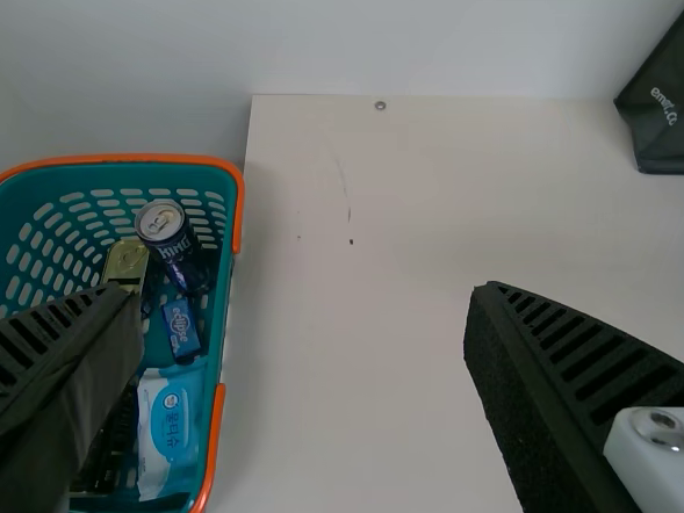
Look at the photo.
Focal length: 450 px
The purple can at [178, 246] lies at roughly 50.0 centimeters from the camera.
From the lens, the surface at [497, 141] is about 57.0 centimeters away.
Comparing the basket at [223, 280] with the surface at [492, 276], the object at greater depth is the surface at [492, 276].
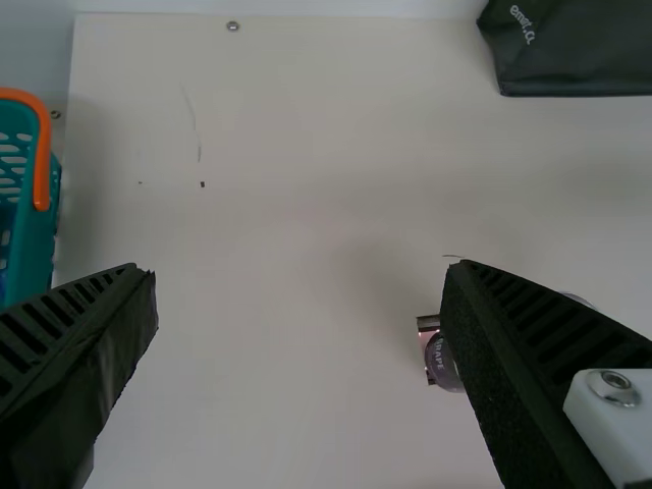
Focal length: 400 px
The can at [443, 361] lies at roughly 33.0 centimeters from the camera.
From the lens, the surface at [276, 379] is about 33.4 centimeters away.
Comparing the surface at [541, 154] with the surface at [514, 347], the object at greater depth is the surface at [541, 154].
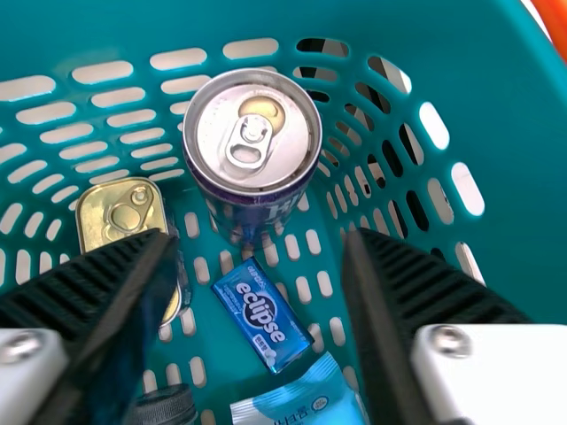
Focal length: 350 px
The gold-lidded tin at [122, 213] lies at roughly 22.5 centimeters from the camera.
From the lens, the surface at [442, 200] is about 15.0 centimeters away.
Comparing the blue eclipse pack at [261, 315] with the black cap at [166, 406], the object at greater depth is the blue eclipse pack.
